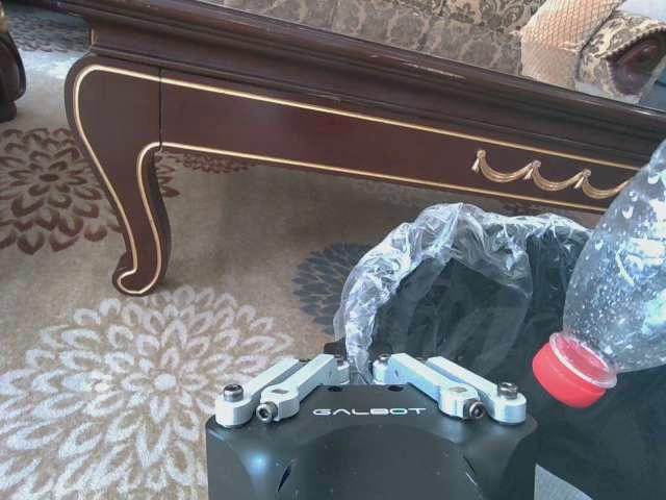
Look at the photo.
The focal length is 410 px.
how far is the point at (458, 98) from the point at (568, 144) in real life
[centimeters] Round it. Approx. 23 centimeters.
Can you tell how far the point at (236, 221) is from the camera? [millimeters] Approx. 1004 millimeters.
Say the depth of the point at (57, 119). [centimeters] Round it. Approx. 120 centimeters.
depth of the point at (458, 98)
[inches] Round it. Approx. 23 inches.
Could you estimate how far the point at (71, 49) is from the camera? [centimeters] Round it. Approx. 169 centimeters.
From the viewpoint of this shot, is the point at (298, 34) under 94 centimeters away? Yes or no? Yes.
